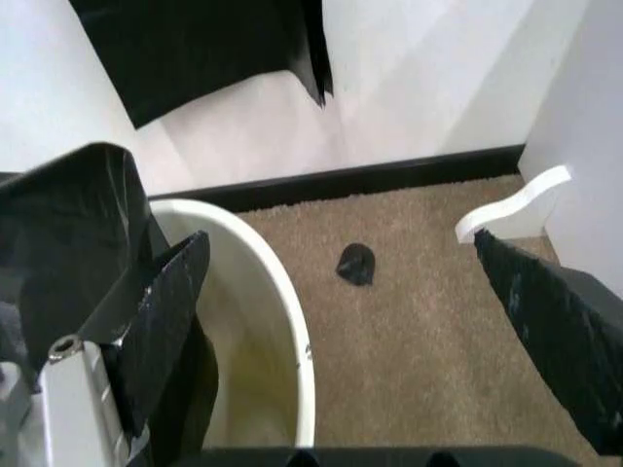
<question>More than 0.2 m between the camera and the point at 120,59? Reply YES or NO.</question>
<answer>YES</answer>
<question>Depth to the point at 371,55, please.</question>
<answer>0.441 m</answer>
<question>Report the depth value at the point at 546,215.</question>
<answer>0.502 m</answer>
<question>need distance the point at 364,343 to the point at 547,115</question>
<answer>0.399 m</answer>
